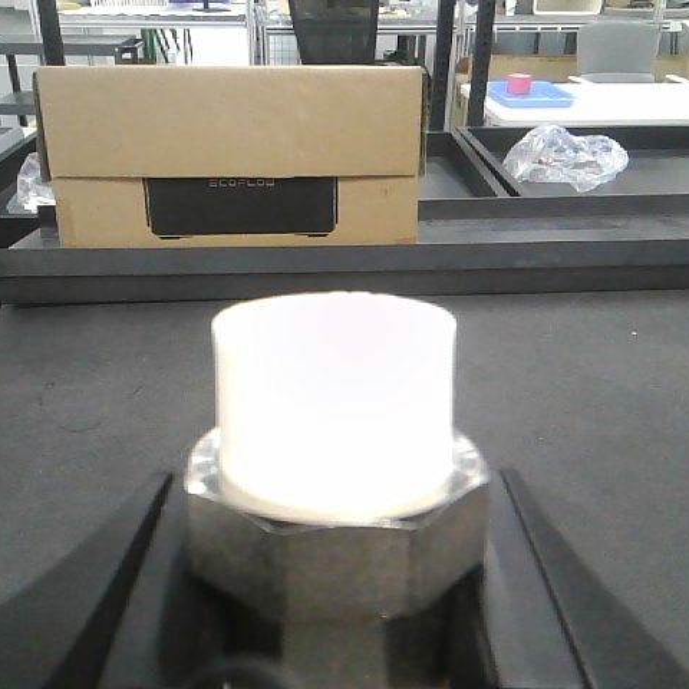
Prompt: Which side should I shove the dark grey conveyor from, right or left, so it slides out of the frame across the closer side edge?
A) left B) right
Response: A) left

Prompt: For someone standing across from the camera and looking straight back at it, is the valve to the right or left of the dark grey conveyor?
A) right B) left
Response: A) right

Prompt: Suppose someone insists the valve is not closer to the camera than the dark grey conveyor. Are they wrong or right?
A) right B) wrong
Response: B) wrong

